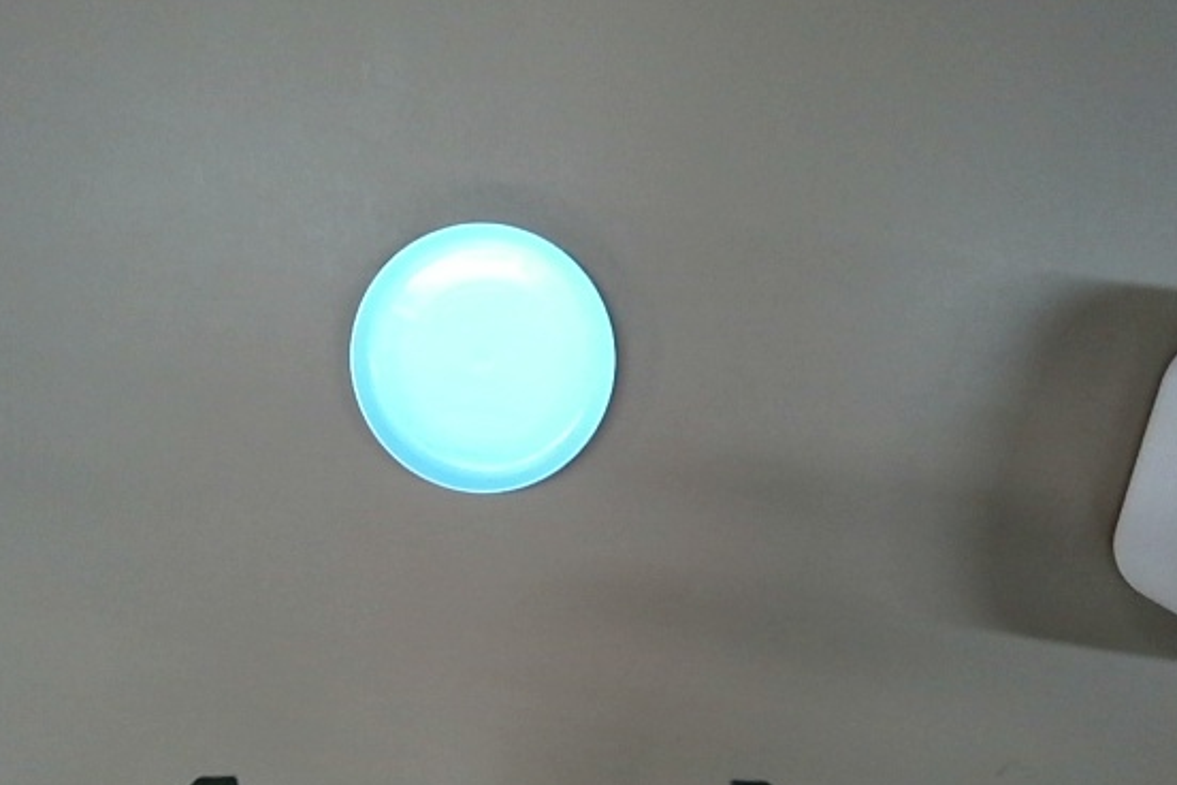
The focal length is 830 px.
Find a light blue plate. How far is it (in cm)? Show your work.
Location: (482, 335)
Edge pixels: (482, 225), (482, 491)
Size in pixels = 491 - 225 = 266 px
Actual size ≈ 18.4 cm
Depth = focal length * actual size / size in pixels = 830 * 18.4 / 266 = 57.4 cm
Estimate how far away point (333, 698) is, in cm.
65.9
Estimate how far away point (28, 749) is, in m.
0.685
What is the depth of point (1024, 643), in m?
0.617
